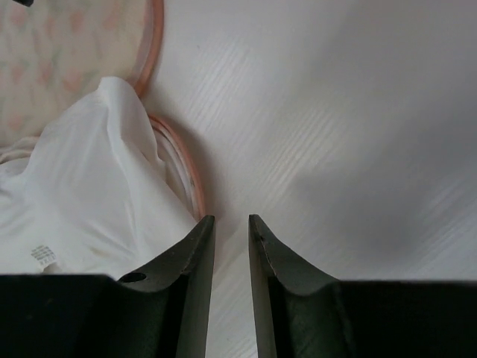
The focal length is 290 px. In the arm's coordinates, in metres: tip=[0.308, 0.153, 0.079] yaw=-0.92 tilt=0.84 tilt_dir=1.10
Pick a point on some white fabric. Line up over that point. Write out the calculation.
White fabric: pixel (92, 199)
Going straight down, the gripper lands at: (269, 200)
Error right in the picture: about -0.154 m
Error up in the picture: about -0.011 m
Picture right, in the arm's axes = (cos(yaw), sin(yaw)) = (cos(-0.92), sin(-0.92)) = (0.606, -0.796)
Picture up, in the arm's axes = (-sin(yaw), cos(yaw)) = (0.796, 0.606)
Move = error right * picture right + error up * picture up = -0.154 * (0.606, -0.796) + (-0.011) * (0.796, 0.606) = (-0.102, 0.116) m
Goal = tip + move = (0.308, 0.153) + (-0.102, 0.116) = (0.206, 0.269) m
Distance to move = sqrt((-0.102)^2 + 0.116^2) = 0.154 m
Already lined up (within 0.02 m)? 0.154 >= 0.02, so no
